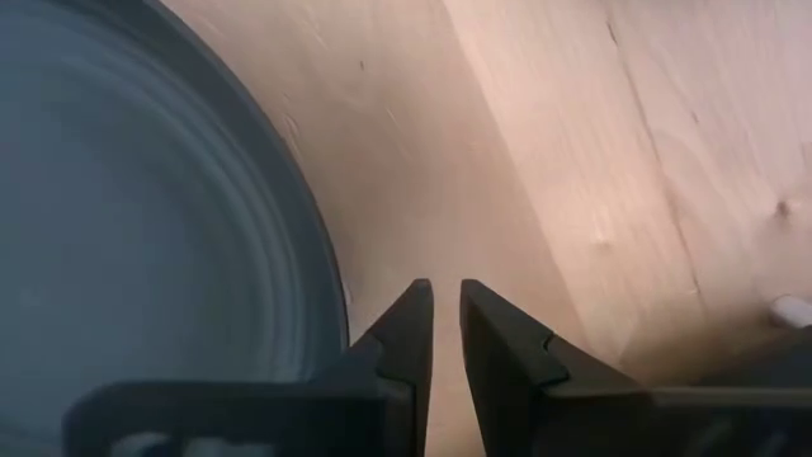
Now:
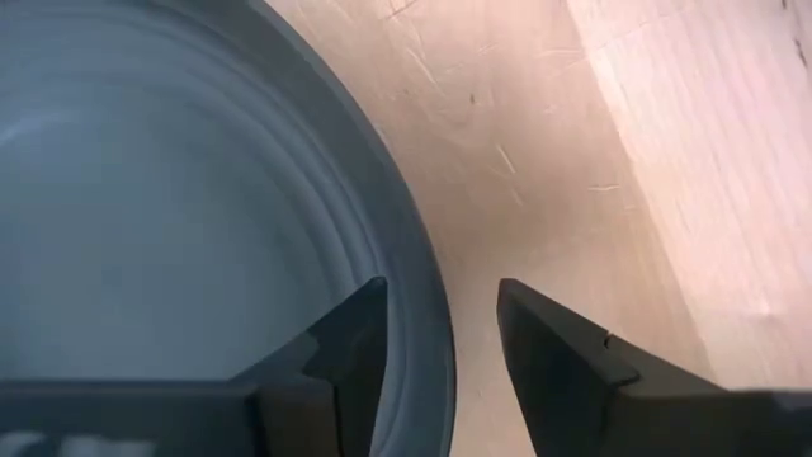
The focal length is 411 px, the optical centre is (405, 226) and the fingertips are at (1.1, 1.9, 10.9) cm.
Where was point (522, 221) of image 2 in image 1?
[409, 174]
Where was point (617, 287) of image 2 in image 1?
[490, 226]
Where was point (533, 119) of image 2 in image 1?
[414, 84]
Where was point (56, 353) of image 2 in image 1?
out of view
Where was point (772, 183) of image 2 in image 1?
[600, 139]
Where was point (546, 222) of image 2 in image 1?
[428, 174]
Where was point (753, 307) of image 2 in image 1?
[592, 236]
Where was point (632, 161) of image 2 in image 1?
[497, 122]
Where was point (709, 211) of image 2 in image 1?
[557, 162]
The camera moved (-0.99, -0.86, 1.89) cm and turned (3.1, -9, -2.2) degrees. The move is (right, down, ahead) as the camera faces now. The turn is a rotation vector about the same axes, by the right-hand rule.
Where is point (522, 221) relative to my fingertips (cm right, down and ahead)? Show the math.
Same point in image 1: (409, 174)
Lens distortion: small
Without the rotation = (409, 174) rotated by (-3.1, 9, 2.2) degrees = (476, 197)
Parallax in x = 476 − 522 = -46 px
Pixels from centre = 476 − 405 = 71 px
Depth = (focal length × move right − pixels from centre × move ahead) / parallax = (411 × (-0.99) − 71 × 1.89) / (-46) = (-406.89 − 134.19) / (-46) = -541.08 / (-46) = 11.8 cm
Right of the camera = (x − centre x) × depth / focal length = (522 − 405) × 11.8 / 411 = 3.4 cm
Down from the camera = (y − centre y) × depth / focal length = (221 − 226) × 11.8 / 411 = -0.1 cm
From the fingertips = (right, down, depth) − fingertips = (3.4, -0.1, 11.8) − (1.1, 1.9, 10.9) = (2.3, -2.0, 0.9) cm
If I closed now, would that point be between the fingertips? no
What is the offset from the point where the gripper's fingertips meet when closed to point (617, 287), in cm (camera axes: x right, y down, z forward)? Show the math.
Same point in image 1: (490, 226)
Lens distortion: small
Without the rotation = (490, 226) rotated by (-3.1, 9, 2.2) degrees = (560, 254)
Parallax in x = 560 − 617 = -57 px
Pixels from centre = 560 − 405 = 155 px
Depth = (focal length × move right − pixels from centre × move ahead) / parallax = (411 × (-0.99) − 155 × 1.89) / (-57) = (-406.89 − 292.95) / (-57) = -699.84 / (-57) = 12.3 cm
Right of the camera = (x − centre x) × depth / focal length = (617 − 405) × 12.3 / 411 = 6.3 cm
Down from the camera = (y − centre y) × depth / focal length = (287 − 226) × 12.3 / 411 = 1.8 cm
From the fingertips = (right, down, depth) − fingertips = (6.3, 1.8, 12.3) − (1.1, 1.9, 10.9) = (5.2, -0.1, 1.4) cm
If I closed now, would that point be between the fingertips? no
